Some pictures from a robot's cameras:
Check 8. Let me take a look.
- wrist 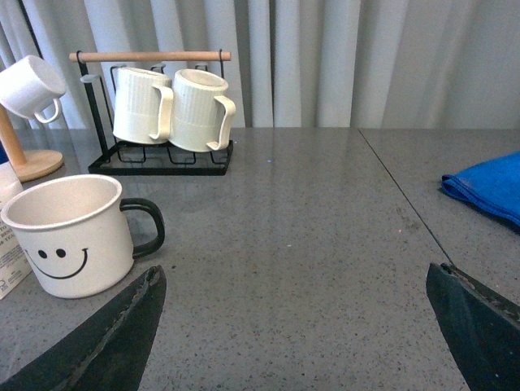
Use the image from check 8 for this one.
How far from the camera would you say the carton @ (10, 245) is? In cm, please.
29.5 cm
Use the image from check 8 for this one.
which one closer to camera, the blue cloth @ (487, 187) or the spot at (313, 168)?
The blue cloth @ (487, 187)
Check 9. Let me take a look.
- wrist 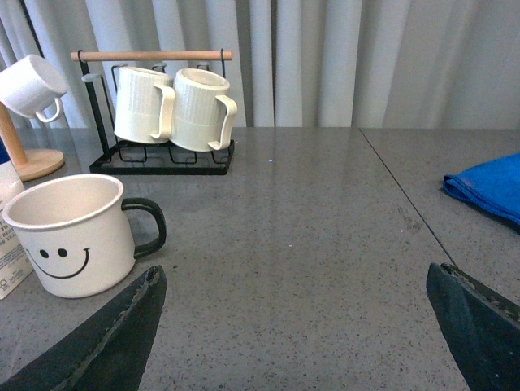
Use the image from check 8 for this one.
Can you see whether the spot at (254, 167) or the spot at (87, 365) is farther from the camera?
The spot at (254, 167)
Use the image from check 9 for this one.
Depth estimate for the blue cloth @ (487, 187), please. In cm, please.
42.1 cm
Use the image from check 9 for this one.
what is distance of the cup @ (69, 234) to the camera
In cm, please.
25.1 cm
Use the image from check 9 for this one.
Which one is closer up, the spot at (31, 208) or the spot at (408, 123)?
The spot at (31, 208)
